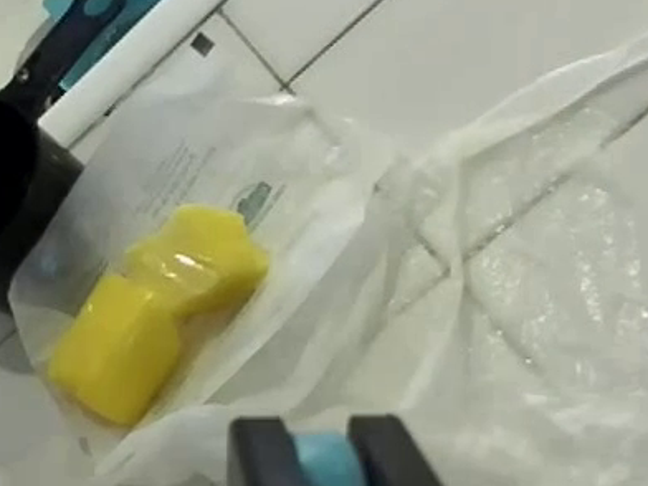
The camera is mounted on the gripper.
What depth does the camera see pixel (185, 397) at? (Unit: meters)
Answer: Approximately 0.43 m.
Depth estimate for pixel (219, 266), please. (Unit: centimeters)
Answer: Roughly 44 cm.
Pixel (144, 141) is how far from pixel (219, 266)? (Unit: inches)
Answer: Somewhere around 3 in.
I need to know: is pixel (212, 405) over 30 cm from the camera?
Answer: yes
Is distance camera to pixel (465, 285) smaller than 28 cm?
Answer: no
